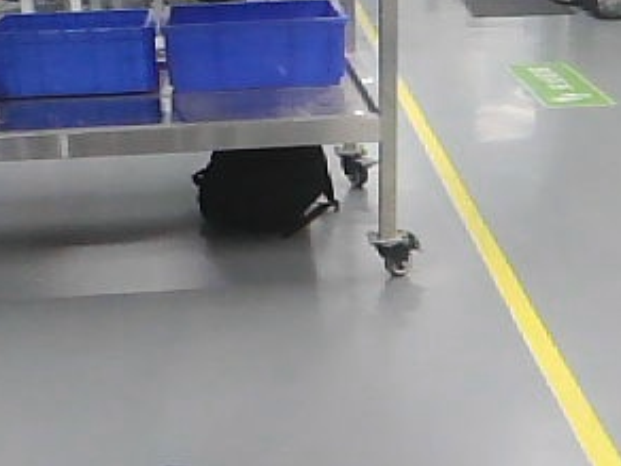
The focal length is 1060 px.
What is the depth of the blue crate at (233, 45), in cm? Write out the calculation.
True size ≈ 43.5 cm
Edges: (167, 48), (346, 41)
Size in the image = √((346 - 167)² + (48 - 41)²) = 179 px
Depth = focal length · true size / size in the image = 1060 · 43.5 / 179 = 257.6 cm
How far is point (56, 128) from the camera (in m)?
2.315
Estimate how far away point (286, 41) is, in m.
2.591
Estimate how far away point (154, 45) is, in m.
2.643
